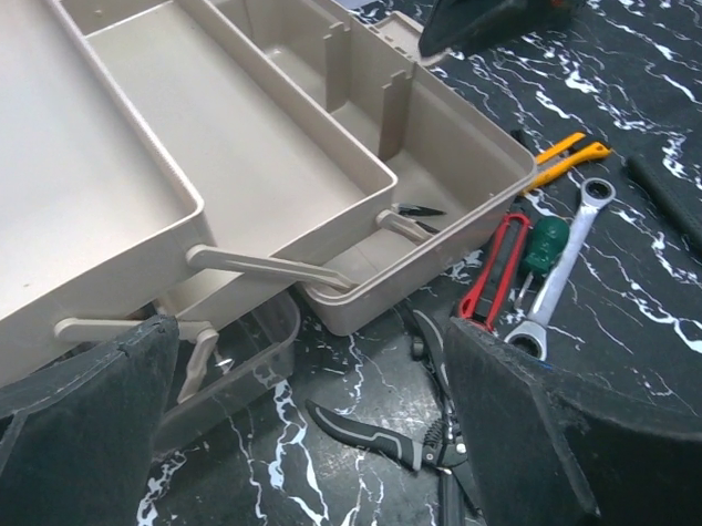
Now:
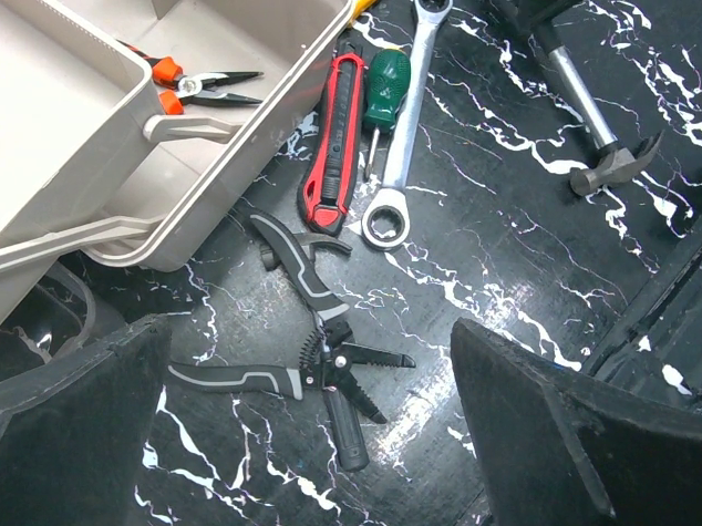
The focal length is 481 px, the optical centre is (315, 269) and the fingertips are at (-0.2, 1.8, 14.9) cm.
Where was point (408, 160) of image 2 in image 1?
[553, 305]
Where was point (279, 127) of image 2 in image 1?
[449, 254]
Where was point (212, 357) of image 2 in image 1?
[350, 413]
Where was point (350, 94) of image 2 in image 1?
[513, 243]
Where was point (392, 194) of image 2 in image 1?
[535, 327]
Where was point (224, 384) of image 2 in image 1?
[356, 436]
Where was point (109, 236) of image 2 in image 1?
[328, 280]
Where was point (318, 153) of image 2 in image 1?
[478, 279]
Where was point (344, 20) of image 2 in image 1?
[522, 186]
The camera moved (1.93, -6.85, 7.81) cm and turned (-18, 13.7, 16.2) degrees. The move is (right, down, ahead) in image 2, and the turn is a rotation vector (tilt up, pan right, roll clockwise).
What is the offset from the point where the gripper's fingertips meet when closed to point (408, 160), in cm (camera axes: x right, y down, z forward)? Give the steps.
In image 1: (553, 305)
Lens distortion: small
With the camera's turn undone = (553, 305) rotated by (18, -13.7, -16.2) degrees = (410, 106)
Shift in y = 106 - 160 = -54 px
Pixels from centre = 106 - 269 = -163 px
Depth = (focal length * move down - pixels from centre * move ahead) / shift = (481 * (-6.85) - (-163) * 7.81) / (-54) = (-3294.85 - (-1273.03)) / (-54) = -2021.82 / (-54) = 37.4 cm
Right of the camera = (x - centre x) * depth / focal length = (408 - 315) * 37.4 / 481 = 7.2 cm
Down from the camera = (y - centre y) * depth / focal length = (160 - 269) * 37.4 / 481 = -8.5 cm
From the fingertips = (right, down, depth) - fingertips = (7.2, -8.5, 37.4) - (-0.2, 1.8, 14.9) = (7.4, -10.3, 22.5) cm
Between the fingers? no
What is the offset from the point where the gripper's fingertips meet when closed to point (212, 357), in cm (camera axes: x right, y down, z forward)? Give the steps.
In image 1: (350, 413)
Lens distortion: small
With the camera's turn undone = (350, 413) rotated by (18, -13.7, -16.2) degrees = (252, 261)
Shift in y = 261 - 357 = -96 px
Pixels from centre = 261 - 269 = -8 px
Depth = (focal length * move down - pixels from centre * move ahead) / shift = (481 * (-6.85) - (-8) * 7.81) / (-96) = (-3294.85 - (-62.48)) / (-96) = -3232.37 / (-96) = 33.7 cm
Right of the camera = (x - centre x) * depth / focal length = (212 - 315) * 33.7 / 481 = -7.2 cm
Down from the camera = (y - centre y) * depth / focal length = (357 - 269) * 33.7 / 481 = 6.2 cm
From the fingertips = (right, down, depth) - fingertips = (-7.2, 6.2, 33.7) - (-0.2, 1.8, 14.9) = (-7.0, 4.4, 18.8) cm
Between the fingers? no
